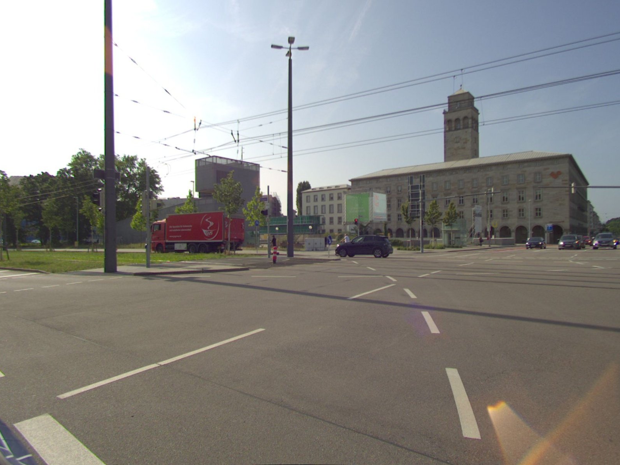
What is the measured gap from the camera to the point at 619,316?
21.7 ft

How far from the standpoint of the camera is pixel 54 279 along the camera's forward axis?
14.3 meters

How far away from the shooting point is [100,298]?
371 inches

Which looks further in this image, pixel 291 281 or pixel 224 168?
pixel 224 168

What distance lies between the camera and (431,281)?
1197cm

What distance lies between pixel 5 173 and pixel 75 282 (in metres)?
18.3

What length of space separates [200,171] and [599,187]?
160 feet

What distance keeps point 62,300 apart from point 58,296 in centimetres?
84

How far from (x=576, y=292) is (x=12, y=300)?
13675mm

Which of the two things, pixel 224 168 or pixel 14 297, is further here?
pixel 224 168

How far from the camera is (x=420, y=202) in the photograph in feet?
130

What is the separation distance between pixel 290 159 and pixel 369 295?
18709 millimetres

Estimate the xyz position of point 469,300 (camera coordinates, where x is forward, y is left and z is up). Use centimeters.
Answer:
(828, -337, -140)

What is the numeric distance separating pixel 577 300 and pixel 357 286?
16.1 ft

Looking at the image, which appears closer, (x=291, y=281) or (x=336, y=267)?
(x=291, y=281)

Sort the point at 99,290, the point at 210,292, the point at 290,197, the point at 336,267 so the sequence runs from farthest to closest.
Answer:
1. the point at 290,197
2. the point at 336,267
3. the point at 99,290
4. the point at 210,292

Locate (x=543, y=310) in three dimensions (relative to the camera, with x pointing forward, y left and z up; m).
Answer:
(7.23, -4.28, -1.38)

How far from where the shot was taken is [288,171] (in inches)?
1050

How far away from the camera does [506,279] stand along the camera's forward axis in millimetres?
12041

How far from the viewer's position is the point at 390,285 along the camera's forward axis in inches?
429

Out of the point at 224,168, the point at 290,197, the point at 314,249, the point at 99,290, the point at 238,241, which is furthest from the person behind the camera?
the point at 224,168

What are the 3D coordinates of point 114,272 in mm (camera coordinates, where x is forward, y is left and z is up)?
(15838, 8116, -1632)

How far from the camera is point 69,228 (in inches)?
2815
